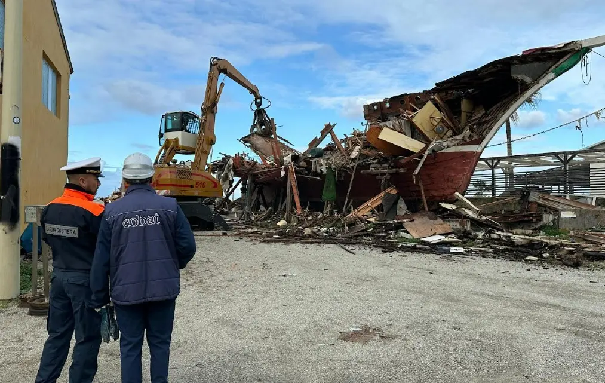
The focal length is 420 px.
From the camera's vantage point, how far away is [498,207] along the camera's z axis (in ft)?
47.5

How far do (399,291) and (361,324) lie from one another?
184 cm

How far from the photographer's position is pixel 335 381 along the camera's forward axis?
3328 millimetres

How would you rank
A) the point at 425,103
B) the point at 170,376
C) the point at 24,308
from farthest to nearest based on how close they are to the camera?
the point at 425,103
the point at 24,308
the point at 170,376

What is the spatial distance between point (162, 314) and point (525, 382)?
9.14ft

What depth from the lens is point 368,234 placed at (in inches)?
528

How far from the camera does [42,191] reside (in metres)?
9.45

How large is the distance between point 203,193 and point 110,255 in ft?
41.7

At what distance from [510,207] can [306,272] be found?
9.51m

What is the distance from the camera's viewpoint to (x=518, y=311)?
17.1ft

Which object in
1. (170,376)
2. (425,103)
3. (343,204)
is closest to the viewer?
(170,376)

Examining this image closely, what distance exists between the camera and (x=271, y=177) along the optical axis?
69.5 feet

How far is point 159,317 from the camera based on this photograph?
2.71 metres

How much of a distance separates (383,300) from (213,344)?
2.62 meters

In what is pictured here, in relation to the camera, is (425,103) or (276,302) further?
(425,103)

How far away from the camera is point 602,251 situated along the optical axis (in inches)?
348

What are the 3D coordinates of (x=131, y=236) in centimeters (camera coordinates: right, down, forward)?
(-108, 28, 263)

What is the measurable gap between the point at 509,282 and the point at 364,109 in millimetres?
12937

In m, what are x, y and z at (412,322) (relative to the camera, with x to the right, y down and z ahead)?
(1.27, 1.51, 4.78)

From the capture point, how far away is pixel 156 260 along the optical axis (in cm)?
266

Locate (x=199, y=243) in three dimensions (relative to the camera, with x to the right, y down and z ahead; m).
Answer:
(-2.99, 1.50, 12.07)

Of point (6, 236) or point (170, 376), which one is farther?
point (6, 236)
